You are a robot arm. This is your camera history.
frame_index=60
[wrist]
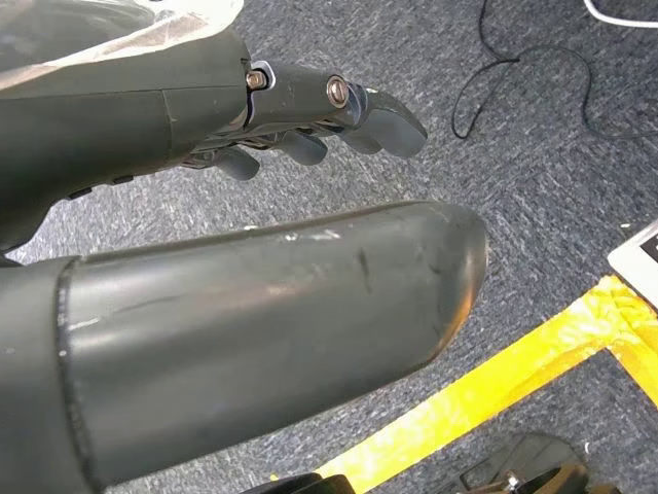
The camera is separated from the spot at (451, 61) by 28.7 in.
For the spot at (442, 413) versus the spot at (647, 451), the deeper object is the spot at (442, 413).
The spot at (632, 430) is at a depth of 19.8 in.
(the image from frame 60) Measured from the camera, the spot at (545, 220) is 23.7 in away.
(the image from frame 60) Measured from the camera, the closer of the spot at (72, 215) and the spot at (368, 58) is the spot at (368, 58).
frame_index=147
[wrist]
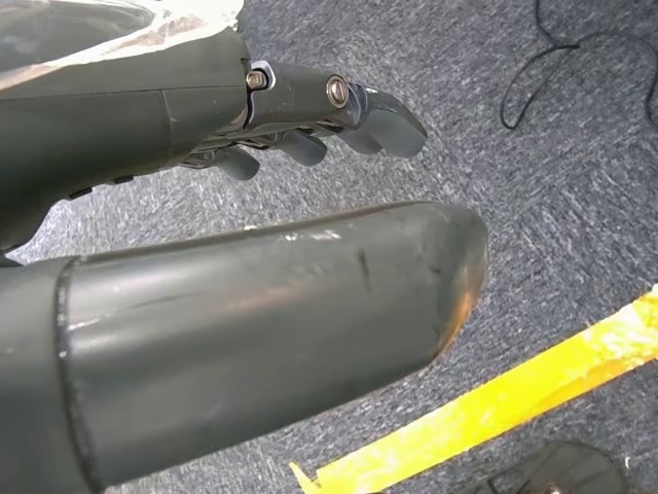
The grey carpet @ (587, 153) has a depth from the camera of 23.5 in.
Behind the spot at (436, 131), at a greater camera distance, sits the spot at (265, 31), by 10.2 in.
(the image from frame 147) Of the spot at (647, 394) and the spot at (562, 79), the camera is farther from the spot at (562, 79).
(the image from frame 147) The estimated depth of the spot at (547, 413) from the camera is 21.0 in.
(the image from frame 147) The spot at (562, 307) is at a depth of 21.9 in.
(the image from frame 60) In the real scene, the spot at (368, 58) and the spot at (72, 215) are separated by 31.7 in, point to point.
